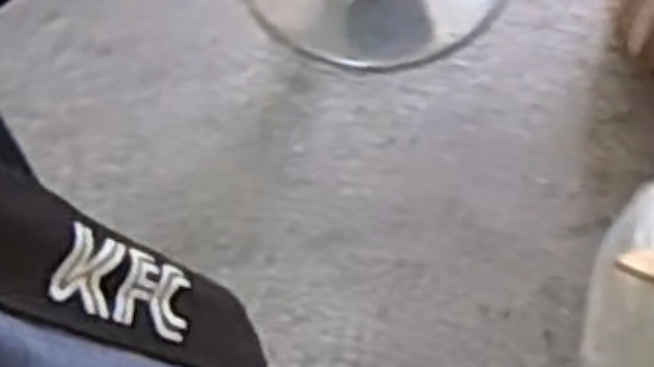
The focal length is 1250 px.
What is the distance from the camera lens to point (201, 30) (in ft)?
5.297

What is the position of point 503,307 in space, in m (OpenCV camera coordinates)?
(0.206, 0.145, 1.451)

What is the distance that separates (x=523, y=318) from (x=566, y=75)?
0.324 m

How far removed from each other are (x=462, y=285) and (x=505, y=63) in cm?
29.9

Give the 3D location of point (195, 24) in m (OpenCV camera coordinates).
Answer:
(-0.166, -0.203, 1.616)

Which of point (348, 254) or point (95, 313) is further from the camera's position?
point (348, 254)

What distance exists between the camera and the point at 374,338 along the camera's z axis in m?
1.450

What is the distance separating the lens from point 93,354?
29.6 cm

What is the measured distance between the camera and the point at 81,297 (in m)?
0.295

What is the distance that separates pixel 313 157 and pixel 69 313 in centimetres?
125.7

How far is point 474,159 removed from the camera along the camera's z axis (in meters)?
1.519

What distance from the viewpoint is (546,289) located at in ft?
4.758

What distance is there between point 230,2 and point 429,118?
30.5cm

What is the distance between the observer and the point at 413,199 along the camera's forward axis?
150.7cm

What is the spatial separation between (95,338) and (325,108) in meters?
1.281

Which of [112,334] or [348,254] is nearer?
[112,334]

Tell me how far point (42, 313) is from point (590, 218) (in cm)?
123.8

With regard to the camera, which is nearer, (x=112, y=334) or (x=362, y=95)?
(x=112, y=334)

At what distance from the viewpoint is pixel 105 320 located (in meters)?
0.301

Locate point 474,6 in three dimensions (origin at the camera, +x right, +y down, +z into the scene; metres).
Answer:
(0.194, -0.233, 1.634)

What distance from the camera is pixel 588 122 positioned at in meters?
1.521
